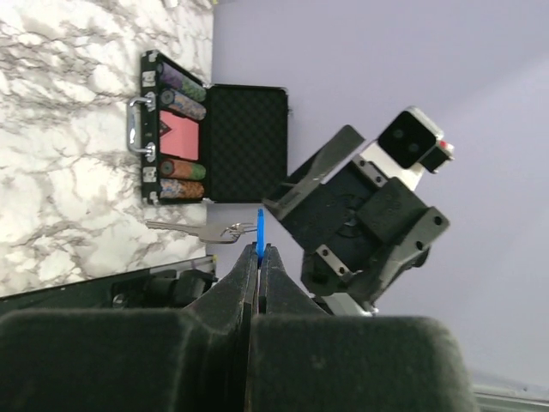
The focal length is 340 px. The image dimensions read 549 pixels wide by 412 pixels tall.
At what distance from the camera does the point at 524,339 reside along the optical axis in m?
0.761

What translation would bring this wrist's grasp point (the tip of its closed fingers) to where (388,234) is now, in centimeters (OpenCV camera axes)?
(9.8, 0.1, 12.7)

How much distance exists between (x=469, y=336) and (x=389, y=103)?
1.976ft

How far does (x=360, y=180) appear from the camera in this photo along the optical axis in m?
0.296

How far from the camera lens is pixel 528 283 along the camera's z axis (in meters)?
0.762

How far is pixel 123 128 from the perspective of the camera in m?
0.608

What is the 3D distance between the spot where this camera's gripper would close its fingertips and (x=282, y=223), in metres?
0.133

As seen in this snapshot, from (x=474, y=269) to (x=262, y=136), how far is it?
1.998 feet

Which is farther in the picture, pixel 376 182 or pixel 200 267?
pixel 200 267

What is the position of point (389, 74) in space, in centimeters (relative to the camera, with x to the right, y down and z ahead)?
(29.1, -34.9, 85.8)

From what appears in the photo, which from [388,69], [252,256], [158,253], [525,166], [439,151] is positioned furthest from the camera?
[388,69]

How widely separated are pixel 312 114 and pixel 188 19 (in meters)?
0.388

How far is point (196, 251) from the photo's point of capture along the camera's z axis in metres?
0.879

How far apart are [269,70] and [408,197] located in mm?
775

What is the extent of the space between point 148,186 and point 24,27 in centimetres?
29.8

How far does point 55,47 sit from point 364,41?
712 millimetres

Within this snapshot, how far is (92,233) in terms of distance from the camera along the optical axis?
540 millimetres

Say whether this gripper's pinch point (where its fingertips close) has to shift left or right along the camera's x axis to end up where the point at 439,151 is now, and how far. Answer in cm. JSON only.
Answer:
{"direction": "right", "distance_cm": 14.4}

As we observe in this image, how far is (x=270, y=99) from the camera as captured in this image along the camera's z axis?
866 mm

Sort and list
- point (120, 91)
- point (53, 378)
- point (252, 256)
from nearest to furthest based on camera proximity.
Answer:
point (53, 378) < point (252, 256) < point (120, 91)

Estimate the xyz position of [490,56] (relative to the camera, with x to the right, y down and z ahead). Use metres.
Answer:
(0.513, -0.370, 0.798)

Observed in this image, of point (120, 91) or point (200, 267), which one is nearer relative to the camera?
point (120, 91)

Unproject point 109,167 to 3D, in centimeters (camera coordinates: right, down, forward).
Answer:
(-28.8, -7.3, 57.5)

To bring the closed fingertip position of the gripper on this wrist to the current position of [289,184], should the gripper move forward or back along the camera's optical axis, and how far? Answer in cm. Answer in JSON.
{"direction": "forward", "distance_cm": 12.9}

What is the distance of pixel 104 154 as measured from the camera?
56.3cm

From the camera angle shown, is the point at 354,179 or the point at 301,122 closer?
the point at 354,179

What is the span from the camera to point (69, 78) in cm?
49.2
